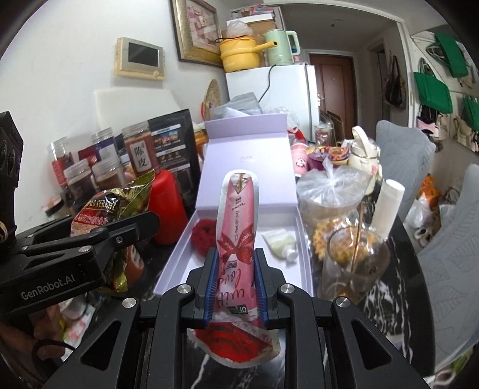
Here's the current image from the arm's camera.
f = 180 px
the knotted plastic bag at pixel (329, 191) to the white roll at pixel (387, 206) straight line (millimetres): 126
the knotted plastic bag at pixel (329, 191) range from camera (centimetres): 32
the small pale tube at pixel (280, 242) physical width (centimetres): 5
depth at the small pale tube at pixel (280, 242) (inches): 13
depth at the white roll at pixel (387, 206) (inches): 10
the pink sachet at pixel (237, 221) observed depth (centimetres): 13
